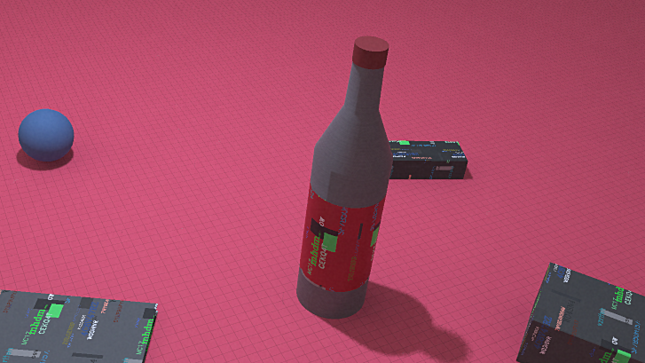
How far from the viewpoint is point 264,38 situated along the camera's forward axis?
4.291ft

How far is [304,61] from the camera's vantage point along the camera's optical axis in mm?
1254

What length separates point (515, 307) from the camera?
0.831 m

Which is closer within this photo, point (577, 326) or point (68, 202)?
point (577, 326)

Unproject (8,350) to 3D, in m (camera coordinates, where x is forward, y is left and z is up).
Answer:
(0.692, 0.293, -0.157)

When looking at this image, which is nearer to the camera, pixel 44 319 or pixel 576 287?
pixel 44 319

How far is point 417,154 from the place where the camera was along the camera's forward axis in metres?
1.001

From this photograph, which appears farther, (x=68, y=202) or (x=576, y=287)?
(x=68, y=202)

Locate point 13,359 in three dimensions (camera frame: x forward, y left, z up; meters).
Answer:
(0.685, 0.285, -0.164)

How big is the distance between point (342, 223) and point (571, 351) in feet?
0.852

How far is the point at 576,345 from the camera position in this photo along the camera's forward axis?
0.724 metres

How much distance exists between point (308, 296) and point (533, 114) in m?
0.592

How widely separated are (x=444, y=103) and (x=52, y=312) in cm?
69.9

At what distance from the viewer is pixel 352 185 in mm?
682

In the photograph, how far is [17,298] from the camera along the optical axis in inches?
29.29

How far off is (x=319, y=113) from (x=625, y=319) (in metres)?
0.545

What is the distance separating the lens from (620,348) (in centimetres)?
71.1
